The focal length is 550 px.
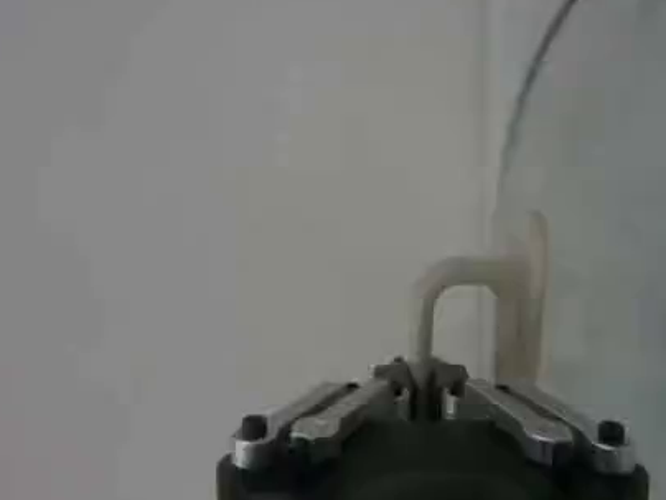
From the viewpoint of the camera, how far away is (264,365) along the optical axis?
0.56m

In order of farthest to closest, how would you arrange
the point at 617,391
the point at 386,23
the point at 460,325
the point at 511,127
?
the point at 460,325 > the point at 386,23 > the point at 511,127 > the point at 617,391

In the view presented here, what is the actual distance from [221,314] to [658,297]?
0.41 m

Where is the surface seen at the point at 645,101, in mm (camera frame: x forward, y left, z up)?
(244, -151, 71)

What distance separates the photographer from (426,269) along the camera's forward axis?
545mm

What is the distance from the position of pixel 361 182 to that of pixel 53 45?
1.032ft

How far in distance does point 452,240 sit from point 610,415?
0.873 ft

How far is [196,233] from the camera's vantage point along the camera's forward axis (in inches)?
21.63

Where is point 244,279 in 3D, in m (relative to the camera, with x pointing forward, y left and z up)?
(0.554, 0.085, -0.029)

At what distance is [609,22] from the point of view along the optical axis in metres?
0.28

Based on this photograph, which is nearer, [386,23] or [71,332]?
[386,23]

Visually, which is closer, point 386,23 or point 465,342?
point 386,23

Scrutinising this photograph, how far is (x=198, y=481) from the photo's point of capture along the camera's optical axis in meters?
0.59

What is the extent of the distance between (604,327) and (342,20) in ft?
1.21

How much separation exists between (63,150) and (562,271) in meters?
0.47

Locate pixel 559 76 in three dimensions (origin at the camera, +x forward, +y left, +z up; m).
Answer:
(0.344, -0.151, 0.115)

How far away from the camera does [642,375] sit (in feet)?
0.86

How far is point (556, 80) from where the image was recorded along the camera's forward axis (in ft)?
1.15

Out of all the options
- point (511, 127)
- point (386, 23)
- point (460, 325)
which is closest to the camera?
point (511, 127)

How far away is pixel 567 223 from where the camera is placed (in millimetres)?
343

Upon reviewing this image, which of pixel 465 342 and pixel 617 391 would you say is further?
pixel 465 342

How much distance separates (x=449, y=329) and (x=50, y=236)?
0.40m

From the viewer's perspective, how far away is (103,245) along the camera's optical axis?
0.56 m
